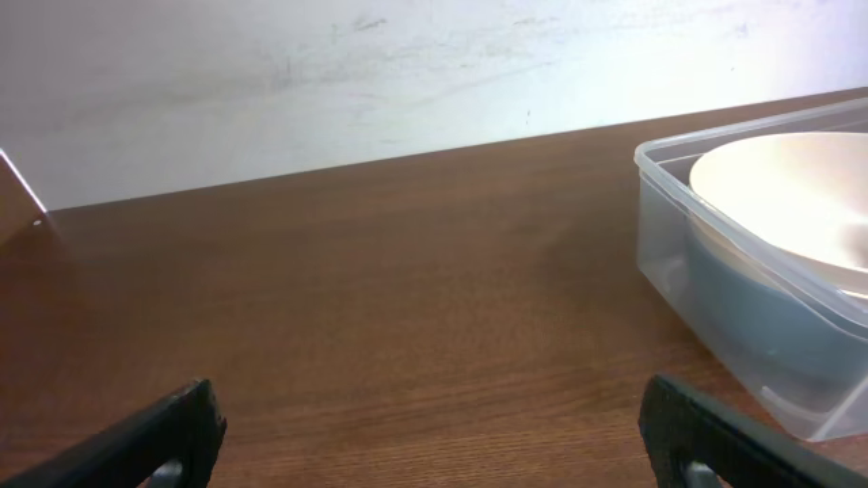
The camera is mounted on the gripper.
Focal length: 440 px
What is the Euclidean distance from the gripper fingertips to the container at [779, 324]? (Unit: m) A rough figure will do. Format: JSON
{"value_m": 0.21}
